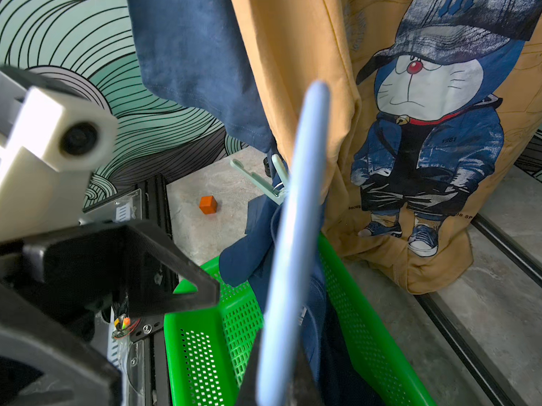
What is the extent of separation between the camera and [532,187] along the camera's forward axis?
44.6 centimetres

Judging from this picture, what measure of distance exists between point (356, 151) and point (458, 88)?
12.1 cm

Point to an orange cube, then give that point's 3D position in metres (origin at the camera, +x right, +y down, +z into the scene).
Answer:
[207,204], at (-0.147, 0.004, 0.575)

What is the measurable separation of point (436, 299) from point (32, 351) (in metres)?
0.464

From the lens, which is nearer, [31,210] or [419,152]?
[31,210]

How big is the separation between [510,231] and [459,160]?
20.7cm

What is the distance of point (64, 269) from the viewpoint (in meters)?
0.136

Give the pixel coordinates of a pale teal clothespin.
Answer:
(261,184)

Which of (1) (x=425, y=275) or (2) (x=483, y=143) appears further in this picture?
(1) (x=425, y=275)

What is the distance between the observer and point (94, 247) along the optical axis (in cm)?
15.2

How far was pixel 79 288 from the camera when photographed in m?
0.148

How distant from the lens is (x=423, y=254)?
0.407 meters

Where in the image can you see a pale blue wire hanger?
(297, 233)

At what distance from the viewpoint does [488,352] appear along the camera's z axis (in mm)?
333

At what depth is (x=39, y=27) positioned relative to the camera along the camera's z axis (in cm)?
44.6

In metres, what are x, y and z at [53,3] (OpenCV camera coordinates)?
(-0.379, -0.325, 0.432)

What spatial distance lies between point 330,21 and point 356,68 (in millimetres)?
81

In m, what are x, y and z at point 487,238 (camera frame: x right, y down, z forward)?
(0.373, 0.057, 0.414)

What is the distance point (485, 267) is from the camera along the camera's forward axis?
1.282 ft

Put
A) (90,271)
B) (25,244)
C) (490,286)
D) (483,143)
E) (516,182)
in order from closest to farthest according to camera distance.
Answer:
(25,244), (90,271), (483,143), (490,286), (516,182)
